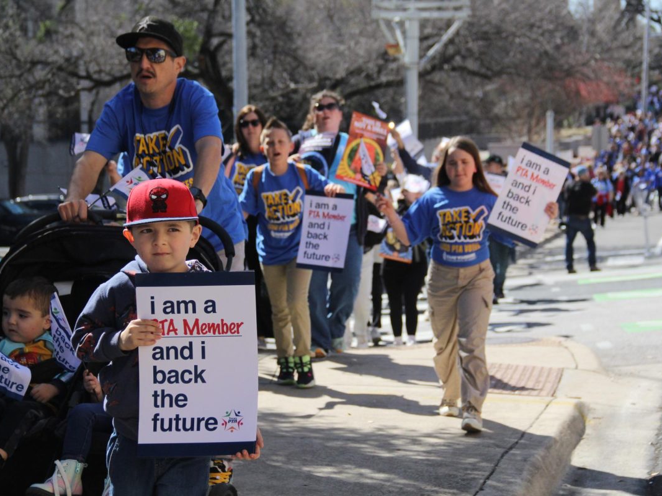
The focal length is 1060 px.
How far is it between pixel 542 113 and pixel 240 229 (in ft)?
148

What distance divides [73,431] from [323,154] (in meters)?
5.26

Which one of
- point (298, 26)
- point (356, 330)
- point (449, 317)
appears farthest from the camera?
point (298, 26)

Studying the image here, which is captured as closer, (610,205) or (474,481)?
(474,481)

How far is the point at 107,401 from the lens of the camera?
146 inches

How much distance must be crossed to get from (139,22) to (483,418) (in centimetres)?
348

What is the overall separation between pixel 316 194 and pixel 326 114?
118 cm

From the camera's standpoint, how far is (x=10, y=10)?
24770 mm

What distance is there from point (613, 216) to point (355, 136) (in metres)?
31.1

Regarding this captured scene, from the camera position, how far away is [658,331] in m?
11.4

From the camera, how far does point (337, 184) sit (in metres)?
8.61

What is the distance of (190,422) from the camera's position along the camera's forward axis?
3.60 meters

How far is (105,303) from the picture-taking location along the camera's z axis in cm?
372

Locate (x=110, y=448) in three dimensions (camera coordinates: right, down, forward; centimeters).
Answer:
(-80, 73, 382)

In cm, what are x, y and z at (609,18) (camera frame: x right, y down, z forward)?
(868, -714, 3301)

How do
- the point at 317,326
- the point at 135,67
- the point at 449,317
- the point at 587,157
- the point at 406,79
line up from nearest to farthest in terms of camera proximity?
1. the point at 135,67
2. the point at 449,317
3. the point at 317,326
4. the point at 406,79
5. the point at 587,157

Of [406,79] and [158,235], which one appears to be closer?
[158,235]

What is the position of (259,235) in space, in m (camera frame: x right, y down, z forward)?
(-0.56, -0.09, 8.24)

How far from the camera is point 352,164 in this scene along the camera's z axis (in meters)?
8.78

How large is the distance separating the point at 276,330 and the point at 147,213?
177 inches

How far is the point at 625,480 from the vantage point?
241 inches

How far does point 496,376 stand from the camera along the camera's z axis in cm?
868

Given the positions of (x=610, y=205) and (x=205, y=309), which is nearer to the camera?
(x=205, y=309)
